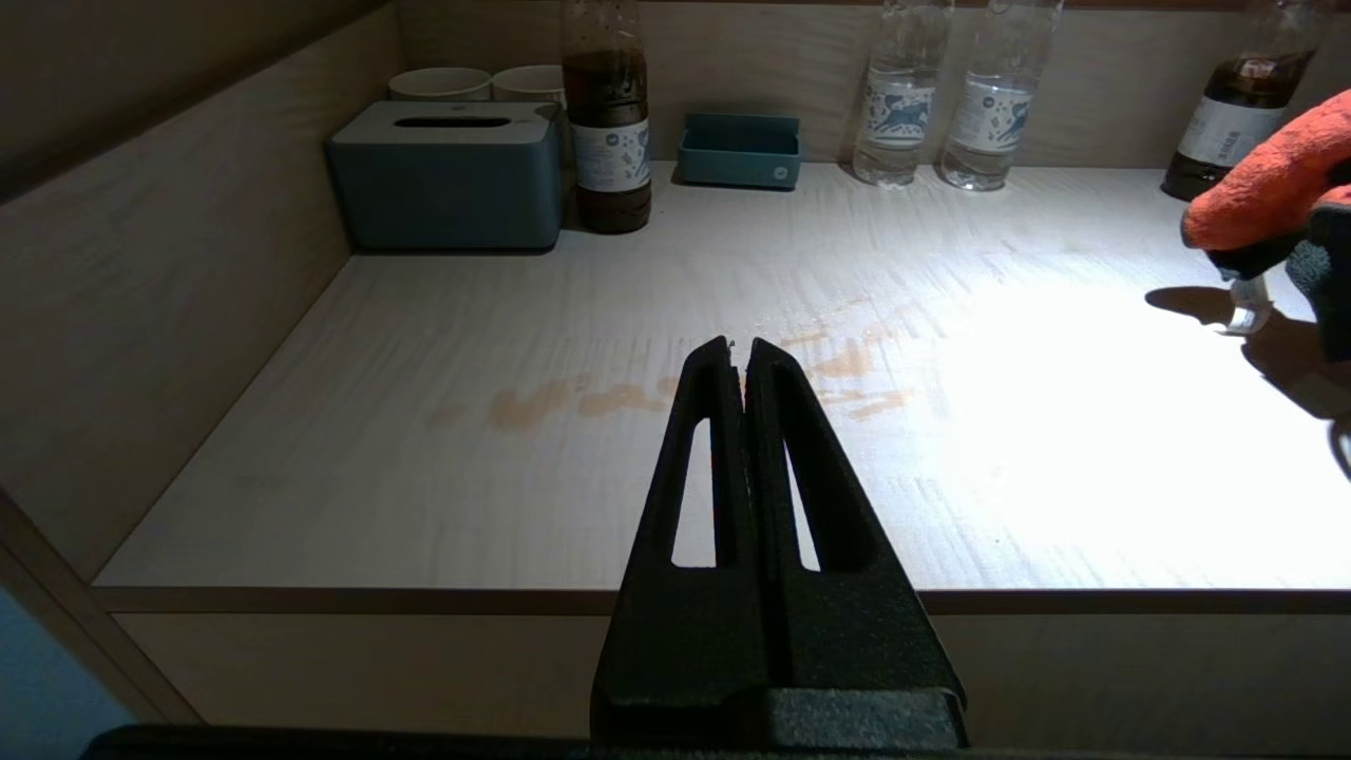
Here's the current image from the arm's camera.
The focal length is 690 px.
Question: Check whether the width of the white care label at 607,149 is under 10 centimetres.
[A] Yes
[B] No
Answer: [A]

